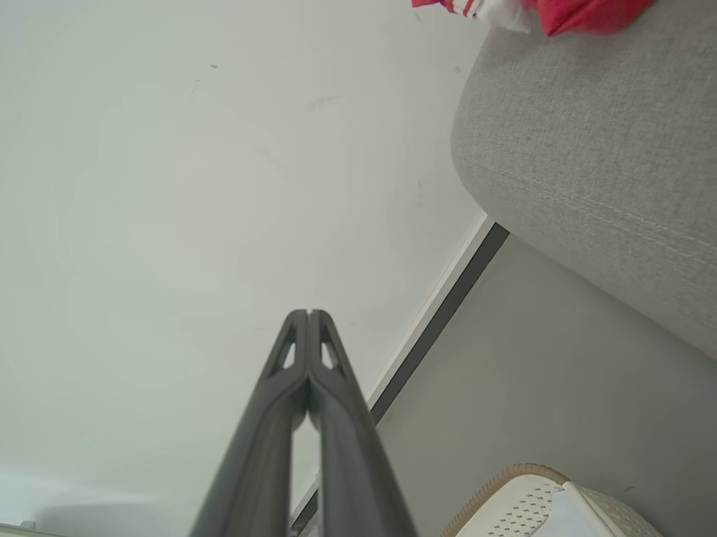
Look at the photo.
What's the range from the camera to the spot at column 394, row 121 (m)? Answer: 0.615 m
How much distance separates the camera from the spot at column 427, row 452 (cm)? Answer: 73.6 cm
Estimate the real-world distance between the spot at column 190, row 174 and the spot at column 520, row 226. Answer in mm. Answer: 487 mm
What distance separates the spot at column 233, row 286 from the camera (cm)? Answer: 67.1 cm
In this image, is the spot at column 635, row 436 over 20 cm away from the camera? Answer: Yes
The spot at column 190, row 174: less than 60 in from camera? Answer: Yes
